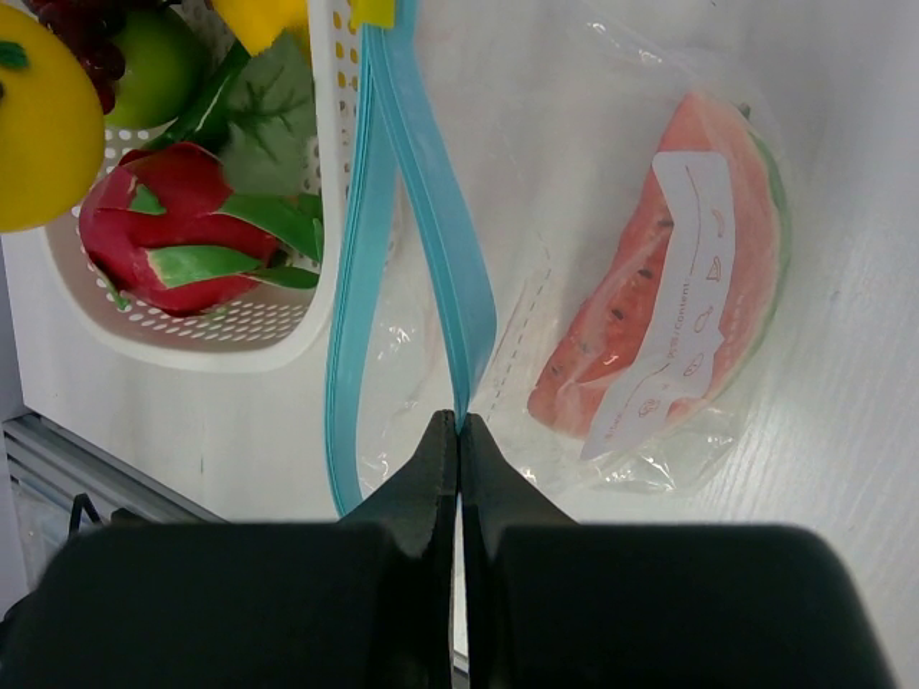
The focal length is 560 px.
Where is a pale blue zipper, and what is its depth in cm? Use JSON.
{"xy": [394, 104], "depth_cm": 13.3}
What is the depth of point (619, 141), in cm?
25.6
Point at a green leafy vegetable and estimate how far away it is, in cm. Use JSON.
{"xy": [273, 99], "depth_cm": 26.3}
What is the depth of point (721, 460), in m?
0.27
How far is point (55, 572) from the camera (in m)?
0.03
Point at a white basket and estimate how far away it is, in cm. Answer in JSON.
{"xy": [269, 326], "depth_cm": 30.8}
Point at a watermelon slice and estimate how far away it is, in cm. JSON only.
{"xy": [576, 369], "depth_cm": 26.7}
